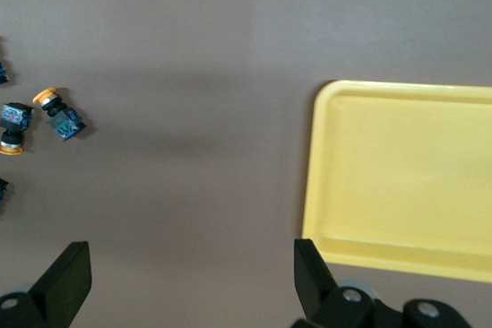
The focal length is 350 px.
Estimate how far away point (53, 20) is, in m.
0.525
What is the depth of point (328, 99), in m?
0.458
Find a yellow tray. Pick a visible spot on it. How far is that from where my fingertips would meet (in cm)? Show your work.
Where the fingertips would meet: at (192, 246), depth ≈ 16.4 cm
Yellow tray: at (410, 182), depth ≈ 48.5 cm
Ahead = object depth − fingertip depth = 48.5 − 16.4 = 32.1 cm
Right of the fingertips ≈ 28.6 cm
Down from the fingertips ≈ 2.9 cm
Distance = √(ahead² + right² + down²) = √(32.1² + 28.6² + 2.9²) = 43.1 cm
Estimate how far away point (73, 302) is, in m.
0.130
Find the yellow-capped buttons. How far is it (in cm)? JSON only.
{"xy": [59, 117], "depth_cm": 52.3}
